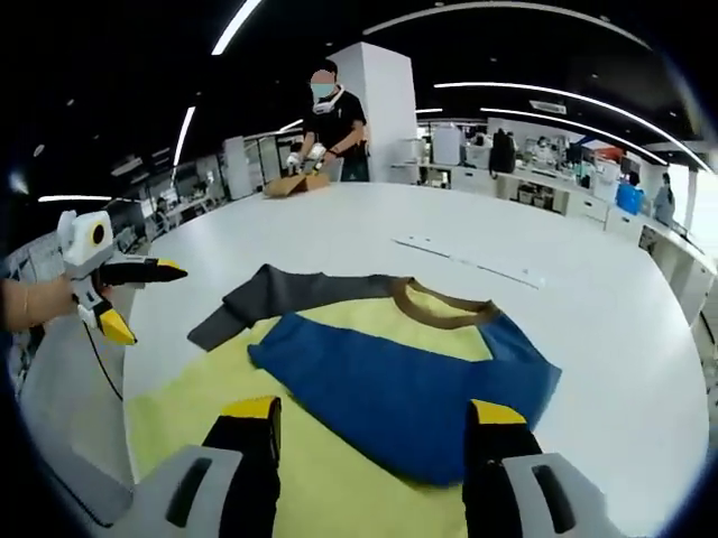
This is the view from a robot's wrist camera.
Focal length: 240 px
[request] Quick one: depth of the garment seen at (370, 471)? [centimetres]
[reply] Roughly 13.2 cm.
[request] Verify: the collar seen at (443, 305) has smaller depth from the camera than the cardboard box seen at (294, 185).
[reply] yes
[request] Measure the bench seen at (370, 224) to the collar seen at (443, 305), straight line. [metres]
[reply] Close to 0.355 m.
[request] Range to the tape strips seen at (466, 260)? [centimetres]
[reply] Looks like 38.8 cm.
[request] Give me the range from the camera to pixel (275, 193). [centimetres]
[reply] 116.1 cm, roughly.
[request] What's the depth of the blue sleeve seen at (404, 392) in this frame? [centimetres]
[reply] 19.1 cm from the camera.
